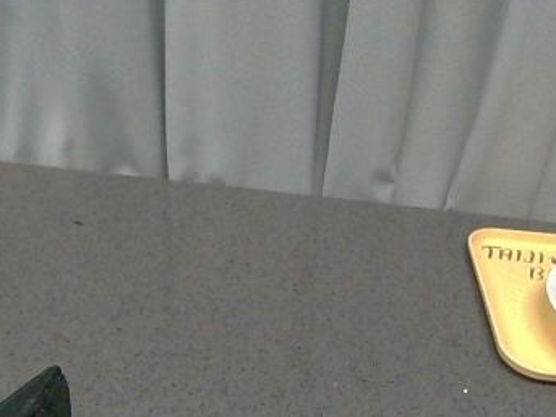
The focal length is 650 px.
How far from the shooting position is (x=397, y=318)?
0.560m

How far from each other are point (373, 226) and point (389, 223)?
0.022 m

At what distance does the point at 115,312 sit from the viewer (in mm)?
547

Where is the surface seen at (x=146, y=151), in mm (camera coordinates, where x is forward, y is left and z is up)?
(777, 156, 66)

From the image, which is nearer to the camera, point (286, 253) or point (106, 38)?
point (286, 253)

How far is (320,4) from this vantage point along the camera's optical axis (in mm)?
663

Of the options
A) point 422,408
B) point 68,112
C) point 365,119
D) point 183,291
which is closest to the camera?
point 422,408

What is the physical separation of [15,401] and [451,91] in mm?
649

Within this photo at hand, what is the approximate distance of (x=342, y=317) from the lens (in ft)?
1.831

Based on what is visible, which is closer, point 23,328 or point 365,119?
point 23,328

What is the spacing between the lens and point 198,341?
0.519m

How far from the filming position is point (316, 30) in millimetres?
675

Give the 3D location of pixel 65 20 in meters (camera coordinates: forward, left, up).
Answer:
(0.692, 0.221, 0.194)

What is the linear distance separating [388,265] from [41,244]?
0.344 meters

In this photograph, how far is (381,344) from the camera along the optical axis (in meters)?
0.526

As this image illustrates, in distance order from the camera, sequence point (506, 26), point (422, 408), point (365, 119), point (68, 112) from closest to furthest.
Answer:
point (422, 408) < point (506, 26) < point (365, 119) < point (68, 112)

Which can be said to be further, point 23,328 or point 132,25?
point 132,25

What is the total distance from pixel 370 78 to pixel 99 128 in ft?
1.036

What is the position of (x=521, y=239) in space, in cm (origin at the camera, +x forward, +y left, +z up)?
(68.4, -25.7, -3.3)

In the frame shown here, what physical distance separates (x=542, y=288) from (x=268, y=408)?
1.014 feet

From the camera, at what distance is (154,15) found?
0.706 meters

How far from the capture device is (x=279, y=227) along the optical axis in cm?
69.1

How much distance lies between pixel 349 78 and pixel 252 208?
0.571ft
